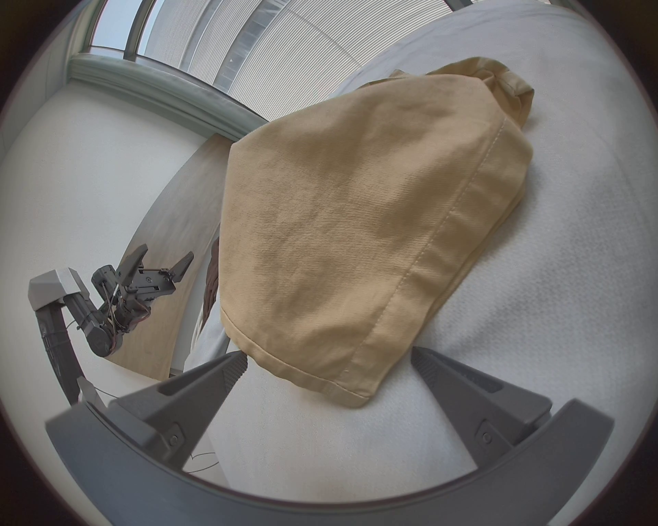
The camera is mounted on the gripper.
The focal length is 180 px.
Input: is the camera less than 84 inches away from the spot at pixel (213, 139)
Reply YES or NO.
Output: YES
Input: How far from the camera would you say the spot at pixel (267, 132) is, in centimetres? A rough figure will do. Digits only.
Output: 8
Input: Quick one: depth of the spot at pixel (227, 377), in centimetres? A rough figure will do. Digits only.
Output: 7
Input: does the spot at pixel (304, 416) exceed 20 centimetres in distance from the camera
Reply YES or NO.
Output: NO
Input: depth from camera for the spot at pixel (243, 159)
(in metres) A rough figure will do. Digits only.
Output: 0.09
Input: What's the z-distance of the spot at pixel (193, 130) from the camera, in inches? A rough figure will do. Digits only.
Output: 36
